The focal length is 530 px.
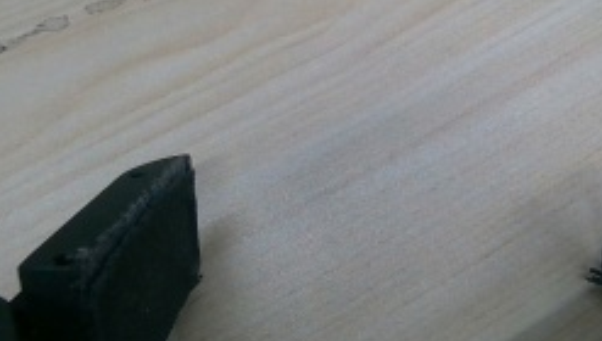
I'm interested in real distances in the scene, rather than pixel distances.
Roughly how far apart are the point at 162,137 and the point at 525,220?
0.271 ft

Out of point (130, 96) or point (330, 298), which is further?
point (130, 96)

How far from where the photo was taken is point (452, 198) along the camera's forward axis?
11.1 cm

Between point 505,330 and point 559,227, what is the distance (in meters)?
0.03

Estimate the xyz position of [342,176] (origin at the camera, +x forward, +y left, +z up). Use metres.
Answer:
(0.116, -0.009, -0.001)

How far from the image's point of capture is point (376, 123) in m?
0.12

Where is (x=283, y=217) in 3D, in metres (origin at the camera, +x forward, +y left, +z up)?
(0.114, 0.003, -0.010)

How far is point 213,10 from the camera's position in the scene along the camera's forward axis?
5.53 inches

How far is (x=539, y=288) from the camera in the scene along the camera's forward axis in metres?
0.10

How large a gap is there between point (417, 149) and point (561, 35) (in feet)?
0.17

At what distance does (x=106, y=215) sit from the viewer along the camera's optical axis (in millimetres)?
73

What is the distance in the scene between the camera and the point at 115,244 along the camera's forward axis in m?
0.07

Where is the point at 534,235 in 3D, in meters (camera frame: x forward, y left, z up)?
(0.106, -0.049, -0.013)

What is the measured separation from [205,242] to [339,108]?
43 mm

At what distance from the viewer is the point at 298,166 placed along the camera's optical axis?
11.8 cm

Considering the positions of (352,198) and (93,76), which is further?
(93,76)

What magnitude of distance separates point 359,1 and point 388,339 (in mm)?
85

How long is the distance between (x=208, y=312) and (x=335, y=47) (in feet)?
0.23

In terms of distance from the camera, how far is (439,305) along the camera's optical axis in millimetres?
102

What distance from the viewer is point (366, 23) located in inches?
5.28
